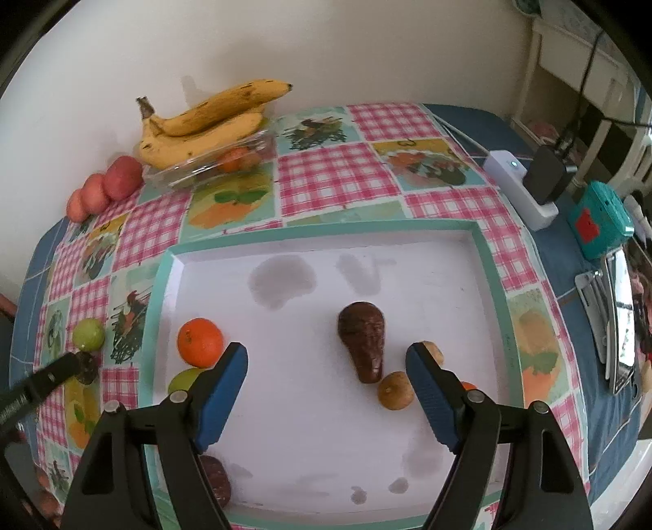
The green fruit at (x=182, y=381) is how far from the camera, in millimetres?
roughly 148mm
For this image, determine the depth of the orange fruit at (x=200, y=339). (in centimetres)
roughly 16cm
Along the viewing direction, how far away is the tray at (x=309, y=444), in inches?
roughly 6in
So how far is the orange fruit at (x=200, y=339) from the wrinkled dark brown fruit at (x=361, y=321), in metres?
roughly 0.12m
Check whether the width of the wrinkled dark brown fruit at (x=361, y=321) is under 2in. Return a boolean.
true
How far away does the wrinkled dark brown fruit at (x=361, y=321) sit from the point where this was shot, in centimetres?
roughly 16cm
